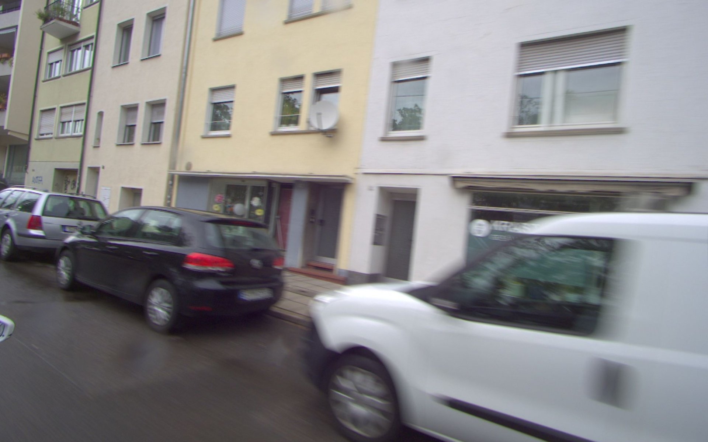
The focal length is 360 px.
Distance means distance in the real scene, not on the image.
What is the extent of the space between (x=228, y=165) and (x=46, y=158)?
43.5 feet

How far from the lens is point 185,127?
12.1m

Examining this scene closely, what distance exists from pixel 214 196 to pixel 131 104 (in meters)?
5.89

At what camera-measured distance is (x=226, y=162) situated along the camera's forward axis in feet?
36.3

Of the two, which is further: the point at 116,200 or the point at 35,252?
the point at 116,200

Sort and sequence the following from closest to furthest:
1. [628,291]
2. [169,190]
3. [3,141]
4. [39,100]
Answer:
[628,291], [169,190], [39,100], [3,141]

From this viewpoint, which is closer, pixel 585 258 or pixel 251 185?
pixel 585 258

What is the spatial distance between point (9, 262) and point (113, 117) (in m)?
9.19

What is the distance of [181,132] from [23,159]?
18.3 meters

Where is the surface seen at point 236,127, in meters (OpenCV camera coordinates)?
(-3.60, -3.00, 10.97)

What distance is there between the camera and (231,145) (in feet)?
36.2

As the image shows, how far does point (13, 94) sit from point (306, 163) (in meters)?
22.6

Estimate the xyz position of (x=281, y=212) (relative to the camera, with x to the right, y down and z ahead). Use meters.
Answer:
(-2.12, -0.51, 10.45)

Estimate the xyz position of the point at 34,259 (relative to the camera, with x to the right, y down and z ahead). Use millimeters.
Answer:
(-6873, 583, 7801)

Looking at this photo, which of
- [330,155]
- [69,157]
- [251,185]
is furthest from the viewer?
[69,157]

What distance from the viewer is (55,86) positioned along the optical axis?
17.9m

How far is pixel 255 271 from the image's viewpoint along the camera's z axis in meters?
4.67

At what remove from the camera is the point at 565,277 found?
2.01 metres

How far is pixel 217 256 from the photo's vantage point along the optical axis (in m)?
4.36

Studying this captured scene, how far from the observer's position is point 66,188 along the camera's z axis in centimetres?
1738

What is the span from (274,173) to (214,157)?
2.66 metres

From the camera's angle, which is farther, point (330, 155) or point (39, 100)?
point (39, 100)

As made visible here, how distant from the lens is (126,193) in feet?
45.6
